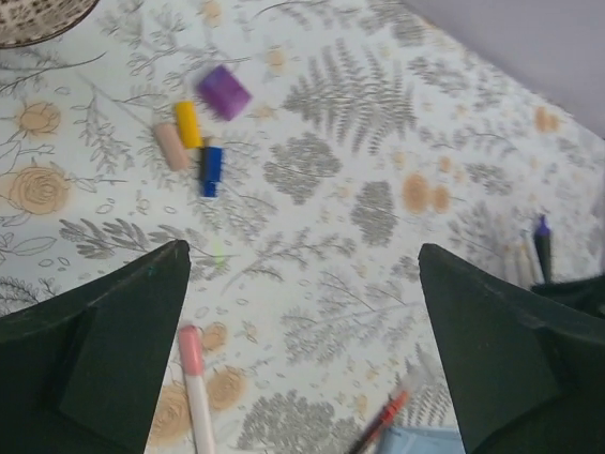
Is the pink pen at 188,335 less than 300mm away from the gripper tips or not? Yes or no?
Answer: yes
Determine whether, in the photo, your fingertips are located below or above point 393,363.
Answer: above
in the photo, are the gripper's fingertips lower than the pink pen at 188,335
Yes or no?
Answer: no
